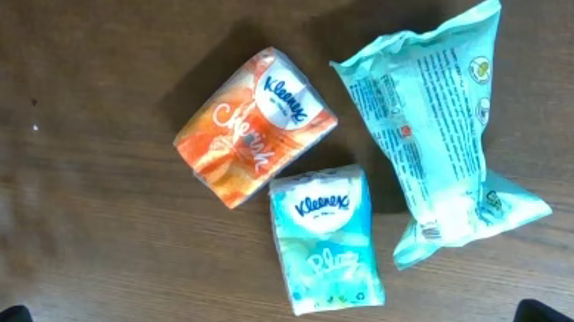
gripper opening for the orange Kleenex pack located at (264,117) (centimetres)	5.2
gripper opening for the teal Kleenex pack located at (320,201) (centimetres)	5.0
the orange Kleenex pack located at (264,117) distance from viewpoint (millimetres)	251
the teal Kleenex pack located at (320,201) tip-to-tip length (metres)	0.076
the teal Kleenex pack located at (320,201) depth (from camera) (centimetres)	25.1
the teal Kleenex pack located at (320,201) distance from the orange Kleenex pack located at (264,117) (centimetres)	5.3
